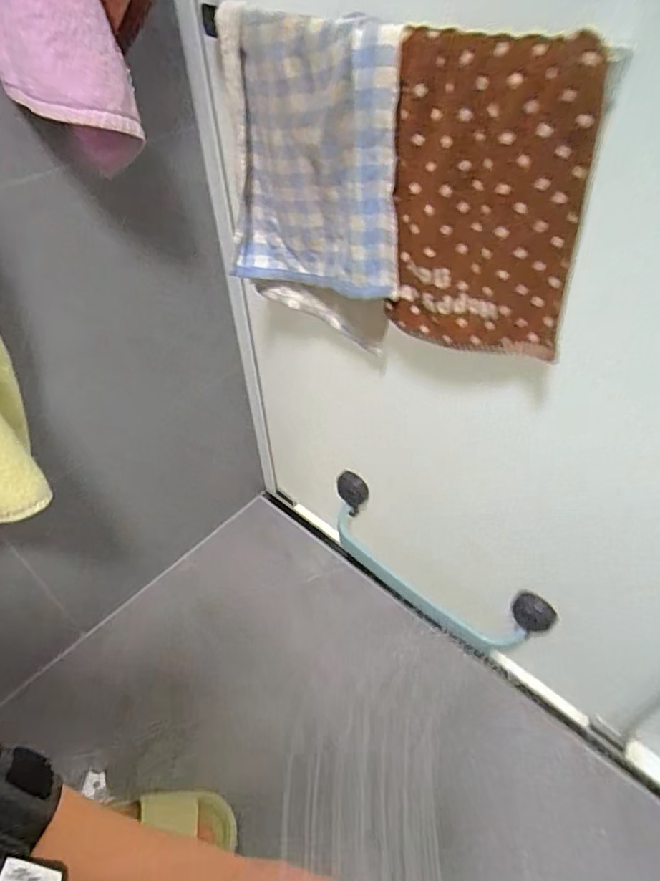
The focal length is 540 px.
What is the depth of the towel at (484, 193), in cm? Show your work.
Endpoints: (505, 35), (484, 352)
Physical size ≈ 28.5 cm
Size in the image = sqrt((505 - 484)^2 + (352 - 35)^2) = 318 px
Distance = focal length * physical size / size in the image = 540 * 28.5 / 318 = 48.4 cm
